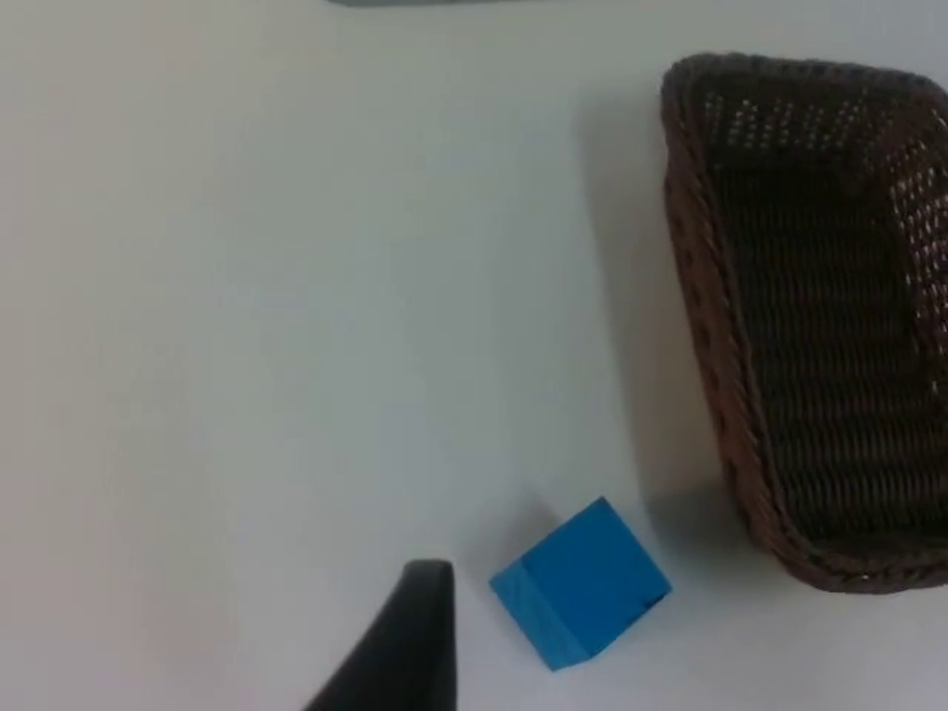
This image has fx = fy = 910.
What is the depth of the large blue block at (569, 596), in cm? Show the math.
Real span ≈ 6.4 cm
Opposite edges: (524, 631), (638, 545)
Apparent span = √((638 − 524)² + (631 − 545)²) = 143 px
Distance from the camera = focal length × real span / apparent span = 910 × 6.4 / 143 = 40.7 cm
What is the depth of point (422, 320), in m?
0.464
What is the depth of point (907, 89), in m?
0.527
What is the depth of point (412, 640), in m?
0.102
